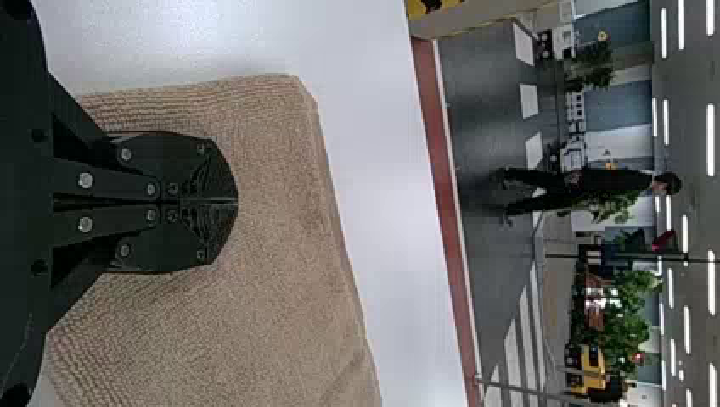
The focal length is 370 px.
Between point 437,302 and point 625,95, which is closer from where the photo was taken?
point 437,302

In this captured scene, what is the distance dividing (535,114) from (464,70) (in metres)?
4.576

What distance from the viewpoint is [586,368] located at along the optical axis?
7691mm

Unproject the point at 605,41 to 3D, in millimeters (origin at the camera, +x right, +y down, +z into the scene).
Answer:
(8002, -5248, 11878)

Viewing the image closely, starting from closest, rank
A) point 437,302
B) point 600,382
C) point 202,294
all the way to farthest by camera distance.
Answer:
point 202,294 < point 437,302 < point 600,382

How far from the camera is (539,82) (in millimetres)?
7957

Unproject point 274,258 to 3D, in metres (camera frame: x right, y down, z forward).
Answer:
(-0.055, 0.037, 0.237)

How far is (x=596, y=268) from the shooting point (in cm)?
1181.2

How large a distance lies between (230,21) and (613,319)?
1175.7 cm

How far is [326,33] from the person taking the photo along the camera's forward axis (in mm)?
312

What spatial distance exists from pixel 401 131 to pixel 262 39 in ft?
0.649

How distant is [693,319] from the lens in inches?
307.66

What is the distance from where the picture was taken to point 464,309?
3.048 m

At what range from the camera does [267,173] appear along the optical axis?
23.5 centimetres

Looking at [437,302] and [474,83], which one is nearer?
[437,302]

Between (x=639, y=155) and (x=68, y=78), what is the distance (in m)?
14.983

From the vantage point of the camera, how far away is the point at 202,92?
0.204 m

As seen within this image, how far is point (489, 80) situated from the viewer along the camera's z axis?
4.296 meters

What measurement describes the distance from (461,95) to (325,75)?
327.6 centimetres

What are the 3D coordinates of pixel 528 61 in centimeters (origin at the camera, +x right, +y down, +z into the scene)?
(323.8, -269.3, 701.0)

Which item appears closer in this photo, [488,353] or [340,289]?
[340,289]

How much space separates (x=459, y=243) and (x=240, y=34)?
2.970 meters

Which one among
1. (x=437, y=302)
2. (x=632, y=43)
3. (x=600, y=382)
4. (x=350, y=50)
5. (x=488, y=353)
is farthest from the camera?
(x=632, y=43)
